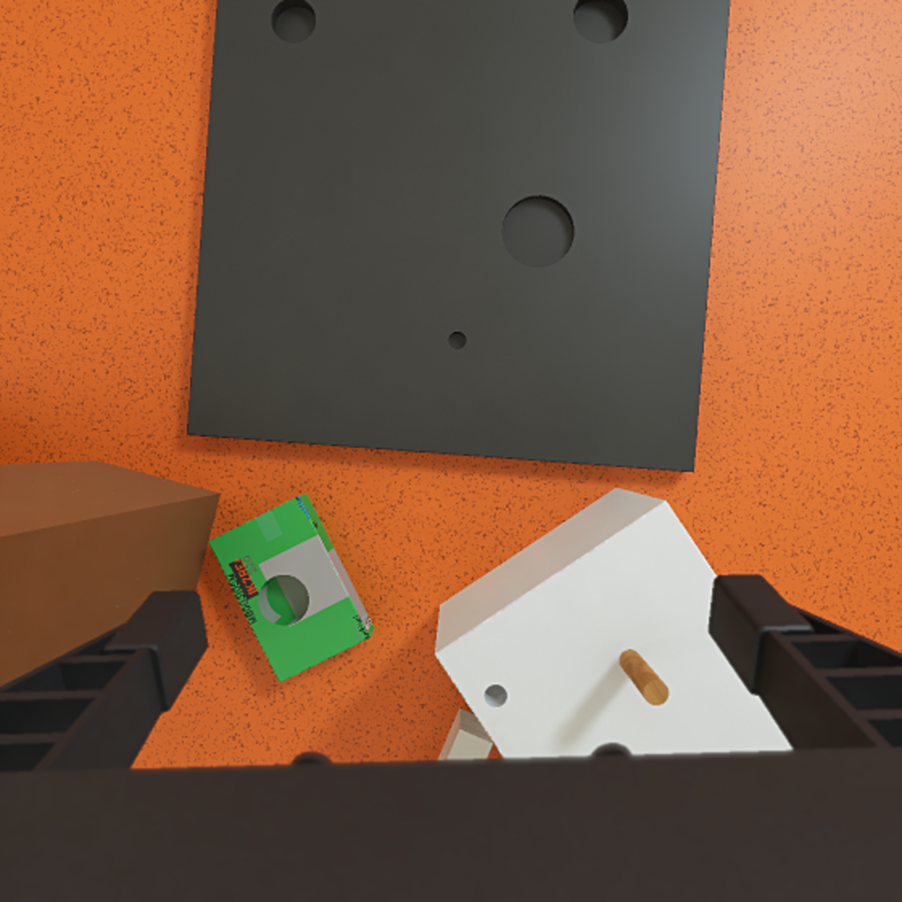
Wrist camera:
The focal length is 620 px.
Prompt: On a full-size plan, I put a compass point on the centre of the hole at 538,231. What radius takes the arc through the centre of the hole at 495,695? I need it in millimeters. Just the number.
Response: 166

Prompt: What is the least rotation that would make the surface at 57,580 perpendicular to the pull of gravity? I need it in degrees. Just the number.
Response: 90

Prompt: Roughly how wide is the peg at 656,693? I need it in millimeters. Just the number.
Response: 7

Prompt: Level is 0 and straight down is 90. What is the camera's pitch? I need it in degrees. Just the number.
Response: 89

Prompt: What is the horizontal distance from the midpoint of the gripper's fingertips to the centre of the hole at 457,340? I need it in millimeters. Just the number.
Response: 77

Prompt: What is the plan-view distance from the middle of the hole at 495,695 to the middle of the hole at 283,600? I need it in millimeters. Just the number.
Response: 83

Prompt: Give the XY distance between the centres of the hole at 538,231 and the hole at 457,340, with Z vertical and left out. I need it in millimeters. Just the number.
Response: 54

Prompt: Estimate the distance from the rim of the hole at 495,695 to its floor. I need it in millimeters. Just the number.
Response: 8

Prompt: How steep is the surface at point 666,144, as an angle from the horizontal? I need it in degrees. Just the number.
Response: 0

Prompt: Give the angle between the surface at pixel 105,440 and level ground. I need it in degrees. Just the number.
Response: 0

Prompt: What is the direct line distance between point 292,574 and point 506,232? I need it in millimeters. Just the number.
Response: 162

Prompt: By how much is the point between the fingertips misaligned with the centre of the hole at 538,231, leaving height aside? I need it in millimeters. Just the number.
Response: 125

